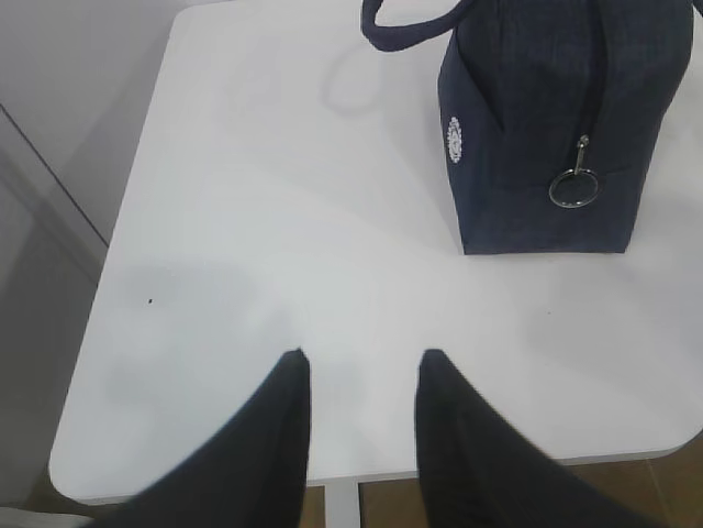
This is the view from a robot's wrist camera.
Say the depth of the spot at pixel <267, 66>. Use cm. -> approximately 58.7 centimeters
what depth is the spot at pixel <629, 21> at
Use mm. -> approximately 303 millimeters
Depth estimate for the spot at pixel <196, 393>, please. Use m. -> approximately 0.376 meters
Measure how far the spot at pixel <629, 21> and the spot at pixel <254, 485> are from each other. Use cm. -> approximately 32.6 centimeters
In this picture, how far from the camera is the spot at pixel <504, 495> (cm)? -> approximately 6.8 centimeters
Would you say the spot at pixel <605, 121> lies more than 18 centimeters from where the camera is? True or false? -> true
